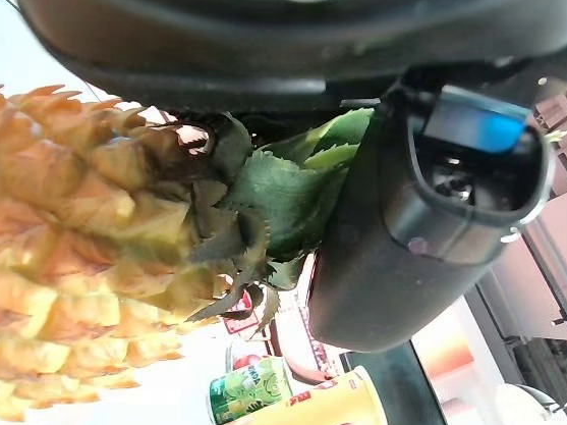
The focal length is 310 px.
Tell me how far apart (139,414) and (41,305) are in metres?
0.244

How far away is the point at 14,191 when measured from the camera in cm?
7.7

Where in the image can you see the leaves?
[280,190]

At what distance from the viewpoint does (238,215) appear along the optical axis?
8.5cm

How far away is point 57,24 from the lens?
0.046 m

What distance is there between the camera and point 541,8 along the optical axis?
0.129ft

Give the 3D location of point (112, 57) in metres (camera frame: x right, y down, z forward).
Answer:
(-0.026, -0.024, 0.050)

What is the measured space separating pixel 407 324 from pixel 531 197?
4.3 centimetres

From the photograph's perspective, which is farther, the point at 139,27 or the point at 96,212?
the point at 96,212

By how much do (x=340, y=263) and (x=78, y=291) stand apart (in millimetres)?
66

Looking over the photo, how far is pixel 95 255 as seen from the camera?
0.080 meters

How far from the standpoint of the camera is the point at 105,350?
9.0 centimetres

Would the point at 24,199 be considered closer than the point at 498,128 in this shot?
No

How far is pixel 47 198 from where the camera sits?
7.8 centimetres

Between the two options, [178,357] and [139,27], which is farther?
[178,357]

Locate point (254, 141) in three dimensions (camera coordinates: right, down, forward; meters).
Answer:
(-0.008, -0.021, 0.094)

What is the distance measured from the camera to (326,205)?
8.8cm
